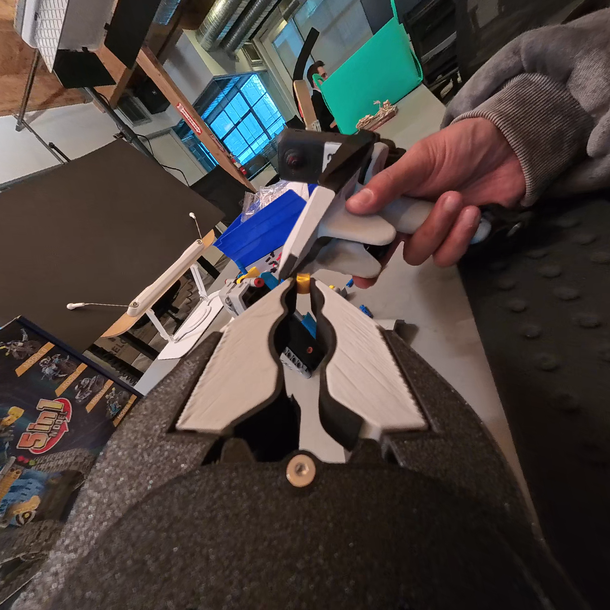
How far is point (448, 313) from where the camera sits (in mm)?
214

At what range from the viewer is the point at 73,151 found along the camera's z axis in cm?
358.3

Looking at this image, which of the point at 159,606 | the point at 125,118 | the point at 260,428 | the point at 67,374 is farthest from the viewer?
the point at 125,118

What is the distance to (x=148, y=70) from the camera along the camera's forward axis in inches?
142.18

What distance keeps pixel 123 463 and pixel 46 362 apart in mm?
403

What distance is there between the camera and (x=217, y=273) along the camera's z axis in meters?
2.623

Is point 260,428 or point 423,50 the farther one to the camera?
point 423,50

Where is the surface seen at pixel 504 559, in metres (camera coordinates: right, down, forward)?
(0.032, 0.041, 0.041)

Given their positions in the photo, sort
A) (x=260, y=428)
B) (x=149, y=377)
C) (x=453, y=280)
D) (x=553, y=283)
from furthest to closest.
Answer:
(x=149, y=377)
(x=453, y=280)
(x=553, y=283)
(x=260, y=428)

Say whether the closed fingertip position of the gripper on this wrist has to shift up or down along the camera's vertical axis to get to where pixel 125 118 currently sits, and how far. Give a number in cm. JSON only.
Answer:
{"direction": "up", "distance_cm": 321.6}

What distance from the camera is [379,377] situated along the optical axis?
3.02 inches

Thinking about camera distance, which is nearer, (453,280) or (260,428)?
(260,428)

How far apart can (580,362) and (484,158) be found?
13.7 cm

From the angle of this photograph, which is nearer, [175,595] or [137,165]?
[175,595]

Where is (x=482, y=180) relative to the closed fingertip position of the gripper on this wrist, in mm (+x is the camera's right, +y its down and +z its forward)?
(128, -76, 32)

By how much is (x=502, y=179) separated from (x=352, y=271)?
0.124 m

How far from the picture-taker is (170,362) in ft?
1.814

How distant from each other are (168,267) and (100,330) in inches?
6.19

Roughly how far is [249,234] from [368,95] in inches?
41.43

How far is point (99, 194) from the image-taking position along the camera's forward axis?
0.518 meters

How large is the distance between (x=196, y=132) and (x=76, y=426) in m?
5.067

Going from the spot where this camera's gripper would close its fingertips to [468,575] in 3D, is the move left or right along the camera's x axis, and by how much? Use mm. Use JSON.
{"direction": "right", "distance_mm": 25}

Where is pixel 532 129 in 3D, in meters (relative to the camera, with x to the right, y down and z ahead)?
(0.148, -0.114, 0.167)

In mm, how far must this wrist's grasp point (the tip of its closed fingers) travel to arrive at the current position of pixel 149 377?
561

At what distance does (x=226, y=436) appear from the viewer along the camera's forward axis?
62 mm

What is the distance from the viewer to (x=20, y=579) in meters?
0.266

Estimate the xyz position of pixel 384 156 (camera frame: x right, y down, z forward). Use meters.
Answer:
(0.064, -0.118, 0.204)
